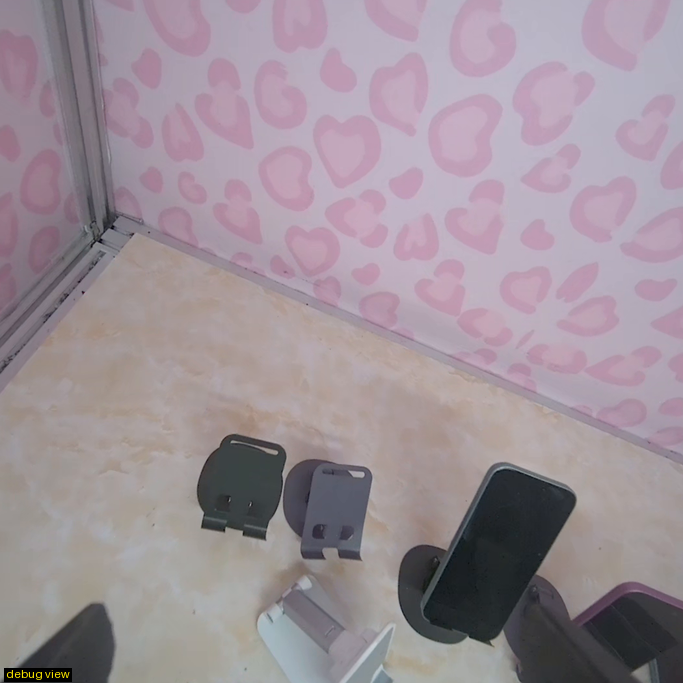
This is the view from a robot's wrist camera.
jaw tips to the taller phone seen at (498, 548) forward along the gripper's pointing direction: 0.19 m
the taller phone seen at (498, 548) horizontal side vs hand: Right
